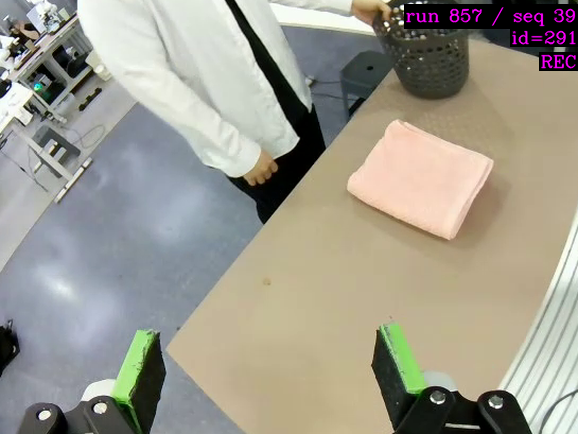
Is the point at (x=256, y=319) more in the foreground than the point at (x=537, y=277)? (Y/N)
N
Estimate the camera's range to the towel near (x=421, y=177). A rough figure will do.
Approx. 75 cm
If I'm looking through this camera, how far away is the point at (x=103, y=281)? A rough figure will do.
Approx. 218 cm
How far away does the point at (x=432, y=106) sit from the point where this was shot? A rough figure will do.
Approx. 90 cm
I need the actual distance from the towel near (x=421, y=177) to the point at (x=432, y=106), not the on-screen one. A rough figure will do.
Approx. 27 cm
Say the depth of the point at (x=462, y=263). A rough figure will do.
Approx. 67 cm
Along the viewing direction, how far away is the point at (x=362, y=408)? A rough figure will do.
Approx. 59 cm
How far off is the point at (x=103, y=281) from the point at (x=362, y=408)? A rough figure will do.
Approx. 204 cm
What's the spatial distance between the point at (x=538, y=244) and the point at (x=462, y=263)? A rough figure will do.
Approx. 16 cm
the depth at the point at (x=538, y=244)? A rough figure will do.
Approx. 64 cm
